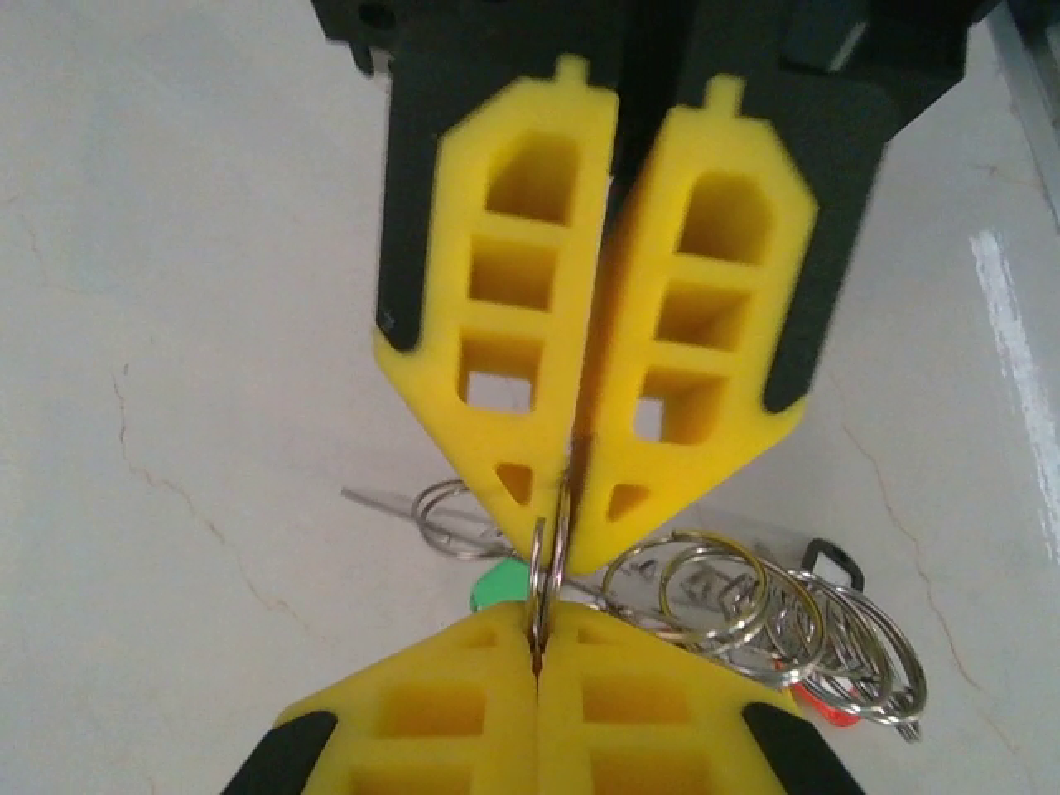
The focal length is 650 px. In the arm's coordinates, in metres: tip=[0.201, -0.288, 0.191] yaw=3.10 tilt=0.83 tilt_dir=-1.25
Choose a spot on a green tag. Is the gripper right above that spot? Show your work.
Green tag: pixel (502, 583)
Where the gripper would land: (702, 617)
Offset right in the image ≈ -0.077 m
Offset up in the image ≈ 0.014 m
Image right, in the arm's axes = (cos(yaw), sin(yaw)) = (cos(3.10), sin(3.10)) = (-0.999, 0.042)
Image up, in the arm's axes = (-sin(yaw), cos(yaw)) = (-0.042, -0.999)
Move = offset right × image right + offset up × image up = -0.077 × (-0.999, 0.042) + 0.014 × (-0.042, -0.999) = (0.076, -0.017) m
Goal = tip + move = (0.201, -0.288) + (0.076, -0.017) = (0.277, -0.305) m
Length of the move = √(0.076² + (-0.017)²) = 0.078 m
Lined up (within 0.02 m)? 0.078 ≥ 0.02, so no
